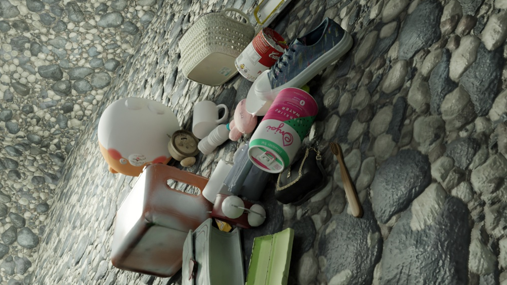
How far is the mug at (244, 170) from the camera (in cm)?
96.1
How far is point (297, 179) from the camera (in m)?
0.838
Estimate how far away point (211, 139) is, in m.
1.234
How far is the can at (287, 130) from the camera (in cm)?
89.6
